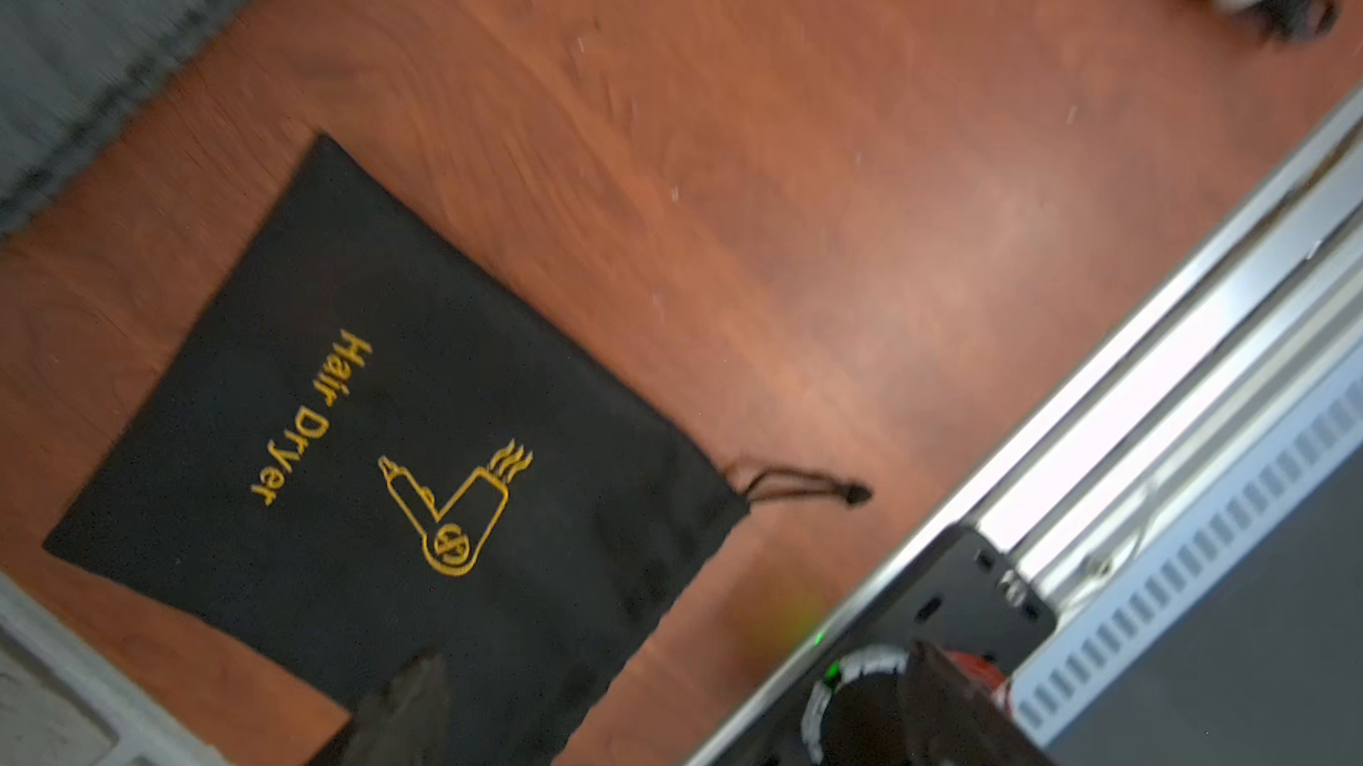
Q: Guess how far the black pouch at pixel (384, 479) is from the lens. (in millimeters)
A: 264
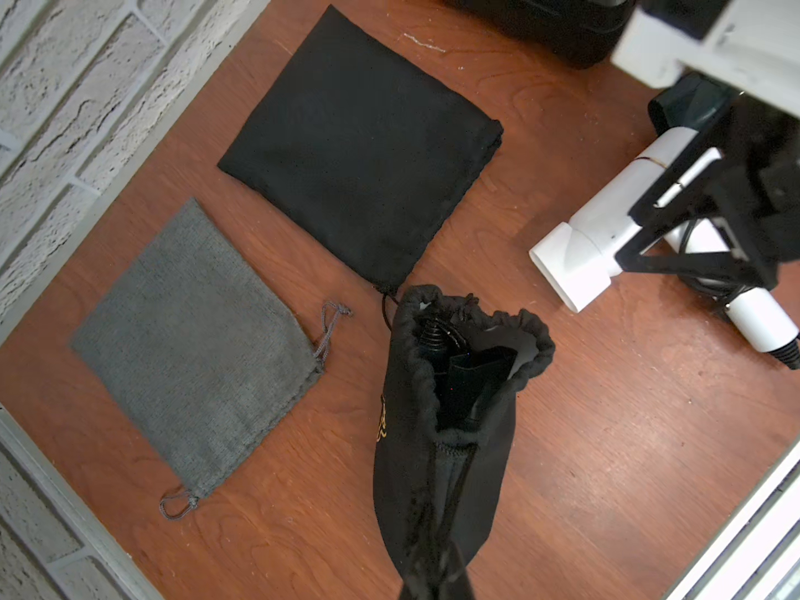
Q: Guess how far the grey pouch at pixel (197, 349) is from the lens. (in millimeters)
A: 403
